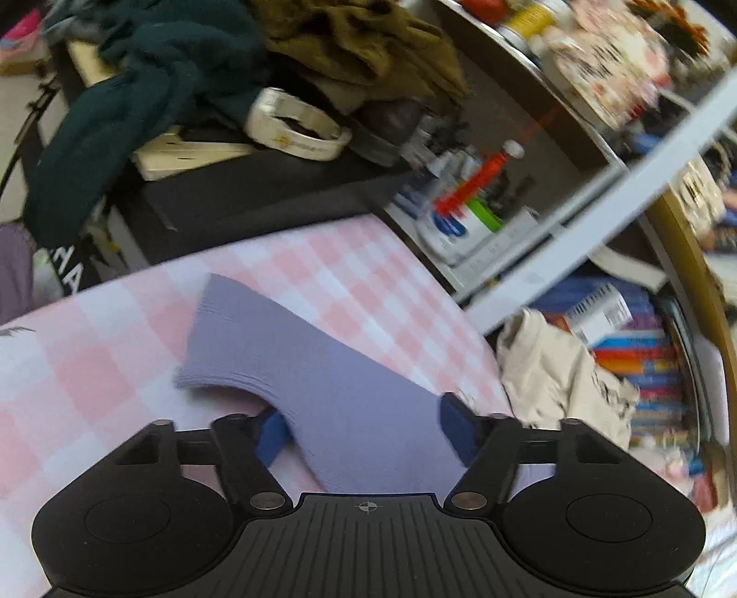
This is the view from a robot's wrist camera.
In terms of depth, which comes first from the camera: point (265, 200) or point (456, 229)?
point (265, 200)

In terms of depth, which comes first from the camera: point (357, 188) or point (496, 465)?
point (496, 465)

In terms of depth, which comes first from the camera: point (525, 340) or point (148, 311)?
point (148, 311)

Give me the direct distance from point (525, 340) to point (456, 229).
181 mm

